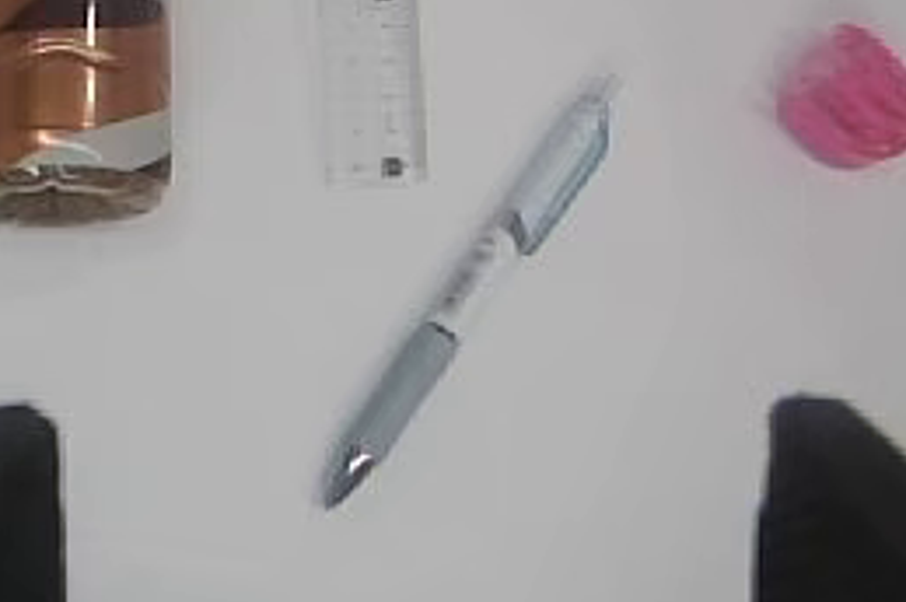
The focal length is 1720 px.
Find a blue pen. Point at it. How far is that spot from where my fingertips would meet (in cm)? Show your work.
Where the fingertips would meet: at (418, 527), depth ≈ 12.0 cm
Blue pen: at (557, 173), depth ≈ 48.3 cm
Ahead = object depth - fingertip depth = 48.3 - 12.0 = 36.3 cm
Right of the fingertips ≈ 4.6 cm
Down from the fingertips ≈ -0.4 cm
Total distance = √(ahead² + right² + down²) = √(36.3² + 4.6² + (-0.4)²) = 36.6 cm
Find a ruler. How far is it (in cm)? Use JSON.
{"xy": [369, 5], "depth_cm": 48.5}
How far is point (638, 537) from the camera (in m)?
0.470
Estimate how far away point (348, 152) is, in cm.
47.4
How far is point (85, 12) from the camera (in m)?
0.406
